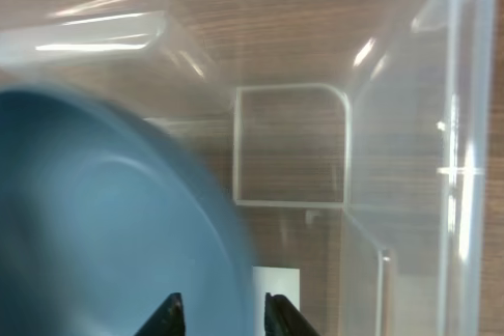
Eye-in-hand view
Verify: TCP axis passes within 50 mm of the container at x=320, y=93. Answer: No.
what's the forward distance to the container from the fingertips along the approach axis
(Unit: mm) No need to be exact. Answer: About 145 mm, forward only.
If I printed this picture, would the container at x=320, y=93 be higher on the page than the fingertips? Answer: Yes.
